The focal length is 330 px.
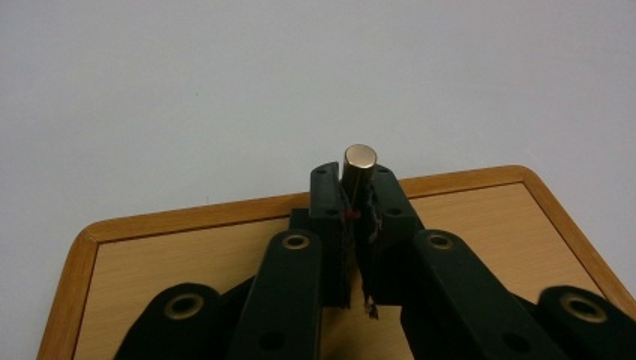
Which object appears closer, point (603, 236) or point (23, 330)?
point (23, 330)

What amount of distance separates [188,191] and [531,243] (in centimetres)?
13.7

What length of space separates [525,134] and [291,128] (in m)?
0.127

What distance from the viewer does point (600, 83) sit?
209mm

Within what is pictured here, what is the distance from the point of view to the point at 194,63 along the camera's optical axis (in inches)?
7.99

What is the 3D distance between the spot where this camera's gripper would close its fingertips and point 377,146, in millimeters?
61

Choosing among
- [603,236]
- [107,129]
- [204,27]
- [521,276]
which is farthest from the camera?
[204,27]

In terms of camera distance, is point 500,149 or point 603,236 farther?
point 500,149

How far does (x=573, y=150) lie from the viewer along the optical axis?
170mm

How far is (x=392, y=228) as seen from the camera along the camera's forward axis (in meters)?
0.076

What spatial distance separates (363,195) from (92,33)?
0.772ft

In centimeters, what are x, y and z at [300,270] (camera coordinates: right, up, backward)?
(-0.3, -1.7, -6.2)

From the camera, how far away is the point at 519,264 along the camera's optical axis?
10.8cm

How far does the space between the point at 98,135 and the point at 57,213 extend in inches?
1.81

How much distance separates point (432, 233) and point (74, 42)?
0.254 meters

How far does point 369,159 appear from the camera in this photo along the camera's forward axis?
0.087 metres

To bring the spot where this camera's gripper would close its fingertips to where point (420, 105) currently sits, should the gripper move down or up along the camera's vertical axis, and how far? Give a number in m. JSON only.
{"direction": "up", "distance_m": 0.050}

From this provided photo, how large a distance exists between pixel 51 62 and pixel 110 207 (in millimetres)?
129

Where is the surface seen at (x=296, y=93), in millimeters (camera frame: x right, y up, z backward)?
(-13, 50, -189)

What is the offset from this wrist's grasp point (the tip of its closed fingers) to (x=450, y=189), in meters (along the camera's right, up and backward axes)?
(0.042, 0.004, -0.013)

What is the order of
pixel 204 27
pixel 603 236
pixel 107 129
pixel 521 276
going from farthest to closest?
1. pixel 204 27
2. pixel 107 129
3. pixel 603 236
4. pixel 521 276

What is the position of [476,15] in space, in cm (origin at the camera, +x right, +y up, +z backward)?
(12.7, 13.2, -26.0)

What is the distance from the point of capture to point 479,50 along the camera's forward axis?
0.227 meters

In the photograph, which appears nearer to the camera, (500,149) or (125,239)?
(125,239)

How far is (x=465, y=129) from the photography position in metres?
0.176

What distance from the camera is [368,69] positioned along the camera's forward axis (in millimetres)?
207

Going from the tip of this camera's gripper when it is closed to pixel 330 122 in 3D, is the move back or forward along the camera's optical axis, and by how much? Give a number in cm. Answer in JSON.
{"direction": "forward", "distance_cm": 6.1}
